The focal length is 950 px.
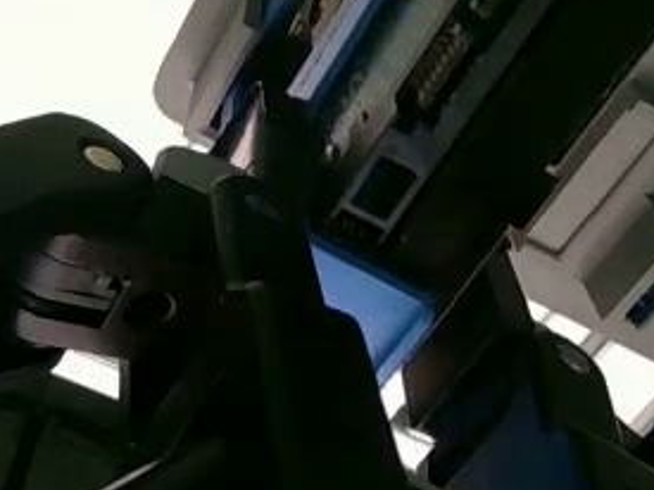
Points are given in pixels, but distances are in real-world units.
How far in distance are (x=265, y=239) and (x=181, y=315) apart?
14mm

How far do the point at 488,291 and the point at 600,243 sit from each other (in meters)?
0.172

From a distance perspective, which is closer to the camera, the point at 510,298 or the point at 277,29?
the point at 510,298

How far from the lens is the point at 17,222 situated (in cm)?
9.5

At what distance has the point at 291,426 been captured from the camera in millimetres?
82

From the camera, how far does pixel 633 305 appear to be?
0.289 m

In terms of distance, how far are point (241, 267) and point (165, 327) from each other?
17 millimetres

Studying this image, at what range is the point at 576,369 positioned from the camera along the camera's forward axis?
0.123 metres

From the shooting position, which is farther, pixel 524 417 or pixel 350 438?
pixel 524 417

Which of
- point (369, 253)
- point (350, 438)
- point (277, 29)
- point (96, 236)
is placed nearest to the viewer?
point (350, 438)

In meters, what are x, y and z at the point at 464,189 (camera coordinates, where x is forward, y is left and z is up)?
(0.122, -0.018, 0.007)

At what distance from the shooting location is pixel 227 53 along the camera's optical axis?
242 millimetres

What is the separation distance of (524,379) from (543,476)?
1.8 cm

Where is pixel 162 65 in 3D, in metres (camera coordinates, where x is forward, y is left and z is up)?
(0.269, 0.047, 0.051)

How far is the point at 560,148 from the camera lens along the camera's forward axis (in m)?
0.119

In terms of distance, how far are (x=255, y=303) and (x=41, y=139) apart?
3.3 centimetres

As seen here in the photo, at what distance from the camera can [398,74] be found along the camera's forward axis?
12.4 centimetres

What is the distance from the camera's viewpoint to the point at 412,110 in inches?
4.72

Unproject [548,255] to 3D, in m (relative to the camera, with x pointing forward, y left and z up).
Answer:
(0.292, -0.068, -0.003)

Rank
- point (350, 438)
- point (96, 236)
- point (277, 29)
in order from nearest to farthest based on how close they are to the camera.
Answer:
point (350, 438)
point (96, 236)
point (277, 29)

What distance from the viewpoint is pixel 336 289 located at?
12.4 centimetres
